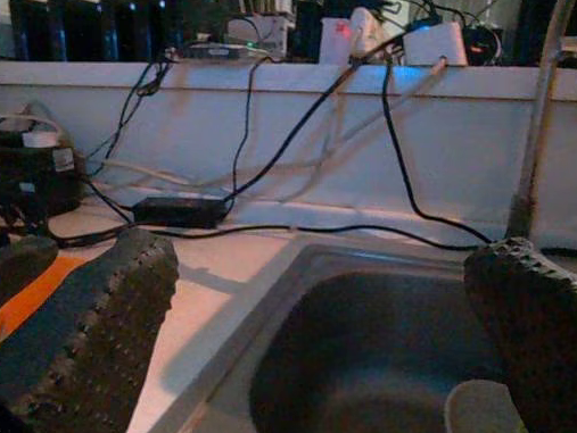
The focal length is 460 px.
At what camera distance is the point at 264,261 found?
56.6 centimetres

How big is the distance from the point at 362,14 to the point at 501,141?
237 millimetres

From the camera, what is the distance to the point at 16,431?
5.2 centimetres

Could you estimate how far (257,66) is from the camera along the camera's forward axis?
61.7cm

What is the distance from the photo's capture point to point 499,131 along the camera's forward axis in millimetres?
555

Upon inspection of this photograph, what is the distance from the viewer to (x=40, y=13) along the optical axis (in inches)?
30.73

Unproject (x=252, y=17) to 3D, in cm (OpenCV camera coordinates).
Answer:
(-7.1, -38.5, 87.9)

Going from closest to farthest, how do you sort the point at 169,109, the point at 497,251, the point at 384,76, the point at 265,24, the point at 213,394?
the point at 497,251, the point at 213,394, the point at 384,76, the point at 169,109, the point at 265,24

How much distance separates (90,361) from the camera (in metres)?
0.063

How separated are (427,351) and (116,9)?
695mm

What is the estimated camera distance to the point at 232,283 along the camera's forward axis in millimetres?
511

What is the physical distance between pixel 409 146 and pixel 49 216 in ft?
1.760

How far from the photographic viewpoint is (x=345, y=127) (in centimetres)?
60.5

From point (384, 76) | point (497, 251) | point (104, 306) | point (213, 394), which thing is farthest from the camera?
point (384, 76)

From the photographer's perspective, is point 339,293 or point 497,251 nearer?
point 497,251

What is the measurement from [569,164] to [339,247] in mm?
295

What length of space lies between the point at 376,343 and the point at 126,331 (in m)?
0.533

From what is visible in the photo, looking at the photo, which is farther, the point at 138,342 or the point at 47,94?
the point at 47,94

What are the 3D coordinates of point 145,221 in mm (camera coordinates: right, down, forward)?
(-209, 6, 666)

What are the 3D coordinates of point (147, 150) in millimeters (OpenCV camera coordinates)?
(-221, -104, 716)

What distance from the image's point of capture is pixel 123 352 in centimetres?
7.3

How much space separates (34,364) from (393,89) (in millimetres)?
565
